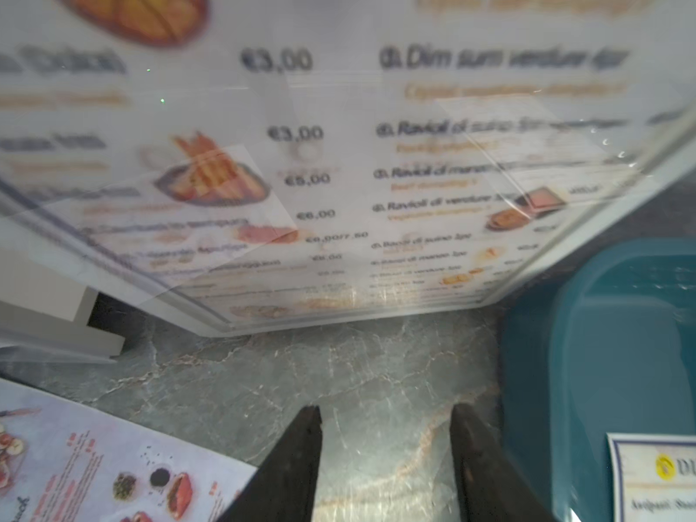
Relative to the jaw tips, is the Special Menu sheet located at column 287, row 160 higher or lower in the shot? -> higher
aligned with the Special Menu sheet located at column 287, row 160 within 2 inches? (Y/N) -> N
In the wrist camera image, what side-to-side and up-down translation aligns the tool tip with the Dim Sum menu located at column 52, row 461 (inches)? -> 6.6 inches to the left, 2.6 inches down
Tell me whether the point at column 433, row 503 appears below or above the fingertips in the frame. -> below
